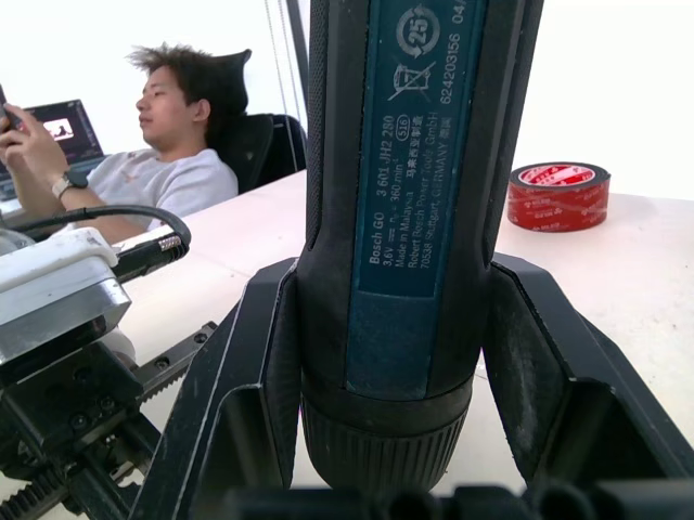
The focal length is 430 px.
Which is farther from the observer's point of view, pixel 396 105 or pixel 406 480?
pixel 406 480

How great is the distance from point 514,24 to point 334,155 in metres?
0.032

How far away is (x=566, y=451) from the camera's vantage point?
0.201 ft

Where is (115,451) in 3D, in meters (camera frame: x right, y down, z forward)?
(-0.081, 0.067, 0.145)

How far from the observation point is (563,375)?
2.29 inches

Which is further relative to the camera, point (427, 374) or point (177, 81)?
point (177, 81)

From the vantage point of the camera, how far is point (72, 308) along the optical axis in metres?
0.101

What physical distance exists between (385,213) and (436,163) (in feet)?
0.036

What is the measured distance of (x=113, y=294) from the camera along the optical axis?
4.07 inches

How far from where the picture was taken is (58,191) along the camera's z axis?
843mm

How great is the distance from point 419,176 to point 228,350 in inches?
1.53

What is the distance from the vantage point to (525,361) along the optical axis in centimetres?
6.7

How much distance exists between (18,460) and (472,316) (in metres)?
0.156

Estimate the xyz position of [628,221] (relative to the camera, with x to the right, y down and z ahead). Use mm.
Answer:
(307, -40, 463)

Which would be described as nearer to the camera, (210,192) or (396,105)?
(396,105)

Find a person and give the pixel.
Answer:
(179, 141)

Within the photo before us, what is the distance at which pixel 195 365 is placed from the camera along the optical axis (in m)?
0.063

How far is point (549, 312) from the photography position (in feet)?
0.215
